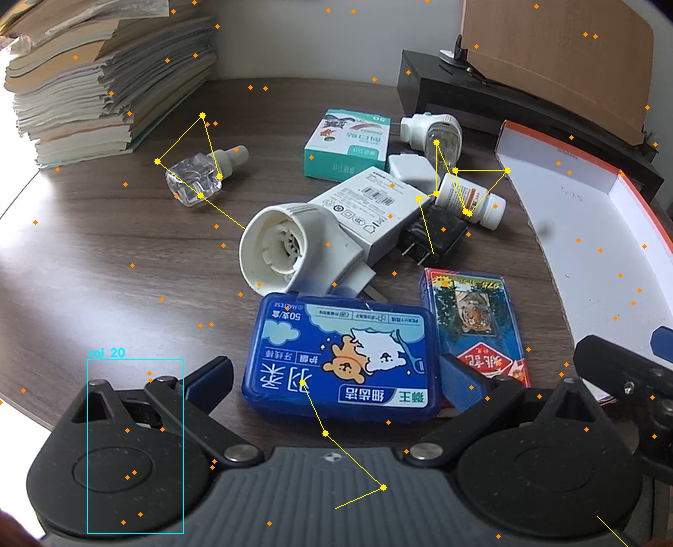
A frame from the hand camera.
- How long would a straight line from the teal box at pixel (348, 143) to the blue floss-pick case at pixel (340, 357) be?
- 0.203 m
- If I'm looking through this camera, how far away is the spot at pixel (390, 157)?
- 0.255 m
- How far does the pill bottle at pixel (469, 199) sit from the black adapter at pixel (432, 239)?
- 0.062 m
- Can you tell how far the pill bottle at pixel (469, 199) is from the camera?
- 0.229 m
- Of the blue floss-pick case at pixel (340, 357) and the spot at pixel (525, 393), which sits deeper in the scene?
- the blue floss-pick case at pixel (340, 357)
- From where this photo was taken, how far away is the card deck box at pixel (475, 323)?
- 0.170 m
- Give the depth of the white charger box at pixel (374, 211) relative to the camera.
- 0.210 m
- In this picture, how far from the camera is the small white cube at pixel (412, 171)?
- 0.243 m
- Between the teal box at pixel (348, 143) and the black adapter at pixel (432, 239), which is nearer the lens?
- the black adapter
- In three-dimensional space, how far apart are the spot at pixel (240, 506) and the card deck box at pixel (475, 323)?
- 0.161 m
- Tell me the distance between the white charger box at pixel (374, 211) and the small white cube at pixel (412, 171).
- 0.066 m
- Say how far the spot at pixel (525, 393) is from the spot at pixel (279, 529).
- 0.086 m
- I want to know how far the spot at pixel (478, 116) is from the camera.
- 0.361 m
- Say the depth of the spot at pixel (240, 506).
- 0.043 m
